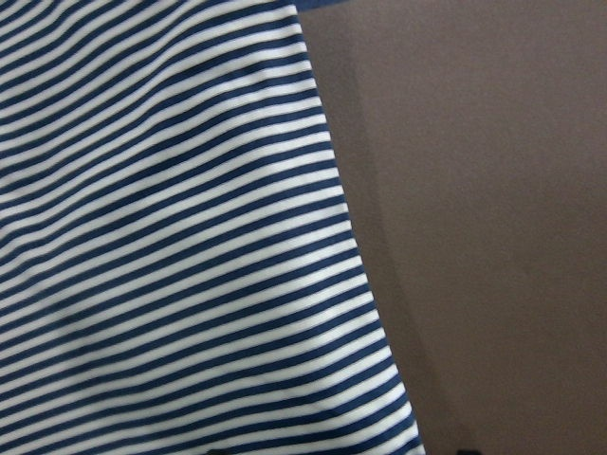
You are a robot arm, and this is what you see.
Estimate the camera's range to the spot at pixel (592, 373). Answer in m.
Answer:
roughly 0.148m
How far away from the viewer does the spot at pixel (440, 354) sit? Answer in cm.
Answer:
roughly 15.4cm
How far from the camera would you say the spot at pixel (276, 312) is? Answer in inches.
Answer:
roughly 5.4in
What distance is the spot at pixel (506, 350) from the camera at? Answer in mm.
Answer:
roughly 152mm
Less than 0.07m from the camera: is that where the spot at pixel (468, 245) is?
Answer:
no
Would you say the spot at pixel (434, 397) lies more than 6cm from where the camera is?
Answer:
yes
